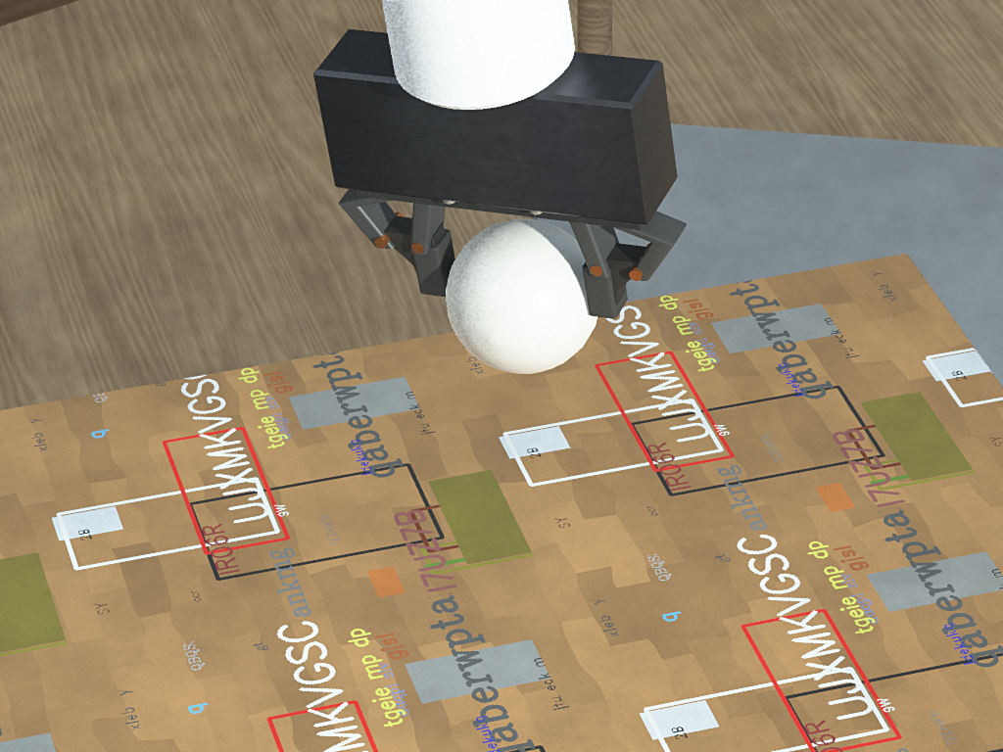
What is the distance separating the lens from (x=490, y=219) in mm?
3809

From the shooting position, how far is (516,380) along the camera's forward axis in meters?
1.901

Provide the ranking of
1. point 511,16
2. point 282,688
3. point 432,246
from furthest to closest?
1. point 282,688
2. point 432,246
3. point 511,16

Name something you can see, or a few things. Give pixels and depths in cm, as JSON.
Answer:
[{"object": "ball", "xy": [520, 297], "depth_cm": 134.1}]

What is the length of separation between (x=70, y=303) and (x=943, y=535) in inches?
79.24

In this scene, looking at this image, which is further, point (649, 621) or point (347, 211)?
point (649, 621)

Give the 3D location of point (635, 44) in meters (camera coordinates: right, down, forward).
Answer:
(0.147, -0.364, 4.104)

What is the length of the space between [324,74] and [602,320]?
2.094 ft

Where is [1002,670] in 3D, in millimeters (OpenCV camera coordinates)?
(228, 134, 1703)

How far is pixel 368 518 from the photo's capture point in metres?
1.805

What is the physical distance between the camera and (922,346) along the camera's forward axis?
1922 mm

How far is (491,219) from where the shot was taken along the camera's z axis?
149.94 inches

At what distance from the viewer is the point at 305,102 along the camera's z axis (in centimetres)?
401.0

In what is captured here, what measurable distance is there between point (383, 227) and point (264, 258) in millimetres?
2391

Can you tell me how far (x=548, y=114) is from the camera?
1293 mm

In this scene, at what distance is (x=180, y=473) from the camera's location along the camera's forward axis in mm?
1838

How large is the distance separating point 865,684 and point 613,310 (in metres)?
0.404

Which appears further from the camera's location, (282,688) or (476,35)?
(282,688)
